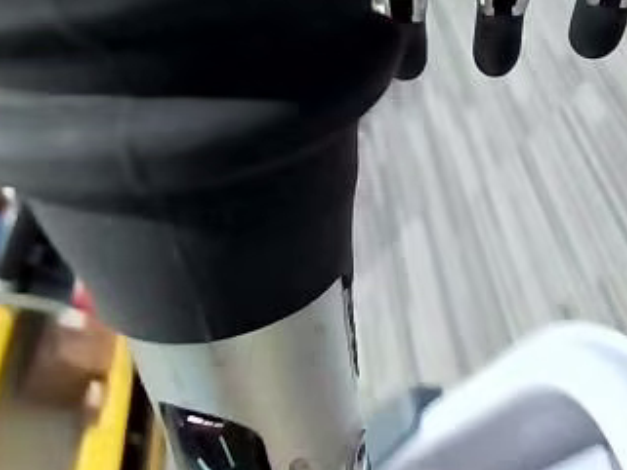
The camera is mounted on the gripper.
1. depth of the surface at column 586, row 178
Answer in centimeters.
It's roughly 81.8 cm from the lens.
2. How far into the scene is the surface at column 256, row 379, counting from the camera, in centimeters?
Around 7.1 cm.
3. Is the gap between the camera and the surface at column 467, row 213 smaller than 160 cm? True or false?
True.
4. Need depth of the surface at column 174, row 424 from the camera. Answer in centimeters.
It's roughly 7.7 cm from the lens.
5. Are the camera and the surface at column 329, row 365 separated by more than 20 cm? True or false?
False.
